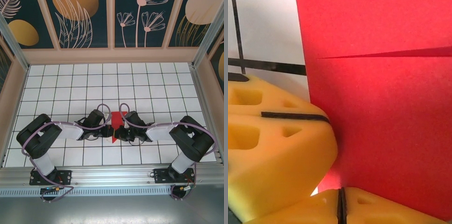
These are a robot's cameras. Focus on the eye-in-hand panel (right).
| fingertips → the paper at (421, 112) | 48 mm |
